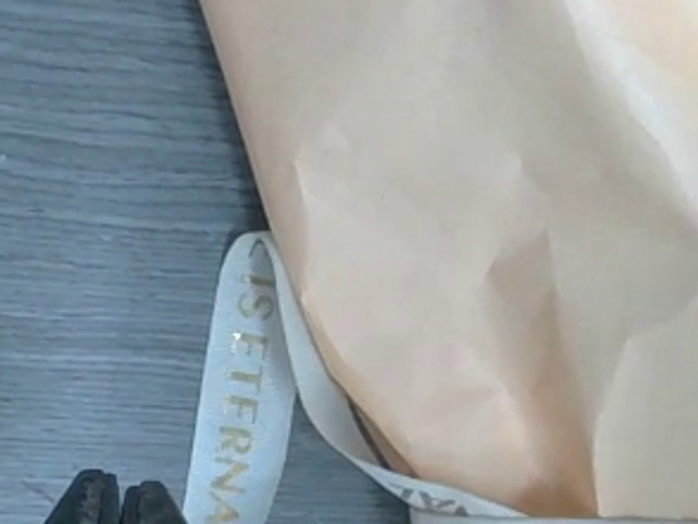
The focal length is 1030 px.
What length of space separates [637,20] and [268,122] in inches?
3.18

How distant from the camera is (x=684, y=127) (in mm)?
232

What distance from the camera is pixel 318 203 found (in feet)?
0.826

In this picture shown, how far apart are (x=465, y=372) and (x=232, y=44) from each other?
97 mm

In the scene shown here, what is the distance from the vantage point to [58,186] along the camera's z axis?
256 mm

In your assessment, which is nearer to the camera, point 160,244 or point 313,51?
point 313,51

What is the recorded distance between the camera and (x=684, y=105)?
0.758 feet

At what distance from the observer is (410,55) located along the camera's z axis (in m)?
0.237

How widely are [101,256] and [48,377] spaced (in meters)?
0.034

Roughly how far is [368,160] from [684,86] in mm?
66

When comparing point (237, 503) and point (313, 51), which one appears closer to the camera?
point (313, 51)

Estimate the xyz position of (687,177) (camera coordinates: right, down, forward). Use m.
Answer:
(0.067, -0.016, 0.233)

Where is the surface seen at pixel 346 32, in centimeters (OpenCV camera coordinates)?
(-0.2, -5.0, 23.8)

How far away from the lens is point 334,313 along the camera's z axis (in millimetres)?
258

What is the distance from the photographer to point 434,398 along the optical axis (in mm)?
262

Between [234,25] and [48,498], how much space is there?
12.8cm

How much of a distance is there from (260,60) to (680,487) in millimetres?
138

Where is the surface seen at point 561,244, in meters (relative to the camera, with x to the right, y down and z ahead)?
(0.045, -0.003, 0.247)

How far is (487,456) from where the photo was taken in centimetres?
26.2

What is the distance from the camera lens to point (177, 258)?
0.882 ft
